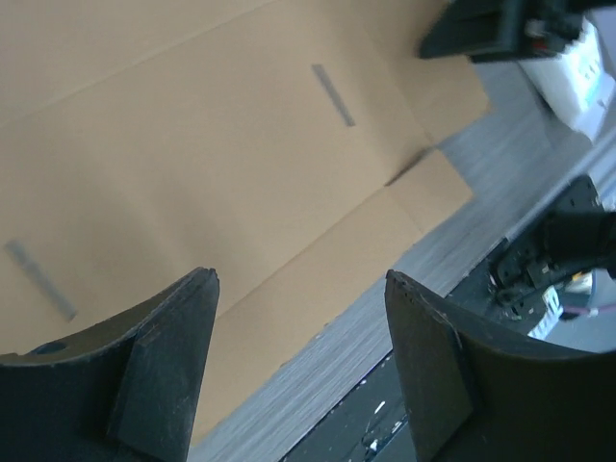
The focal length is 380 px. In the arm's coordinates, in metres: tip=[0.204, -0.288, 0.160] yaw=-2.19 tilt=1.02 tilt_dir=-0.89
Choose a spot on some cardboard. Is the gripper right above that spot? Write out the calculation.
Cardboard: at (192, 144)
Where the gripper would land: (222, 272)
Gap right in the picture ≈ -0.025 m
Gap up in the picture ≈ 0.092 m
Picture right, in the arm's axes = (cos(yaw), sin(yaw)) = (cos(-2.19), sin(-2.19)) = (-0.580, -0.814)
Picture up, in the arm's axes = (-sin(yaw), cos(yaw)) = (0.814, -0.580)
Move = gap right × picture right + gap up × picture up = -0.025 × (-0.580, -0.814) + 0.092 × (0.814, -0.580) = (0.089, -0.033) m
New position = tip + move = (0.204, -0.288) + (0.089, -0.033) = (0.293, -0.321) m
Distance to move = √(0.089² + (-0.033)²) = 0.095 m
Lined up (within 0.02 m)? 0.095 ≥ 0.02, so no
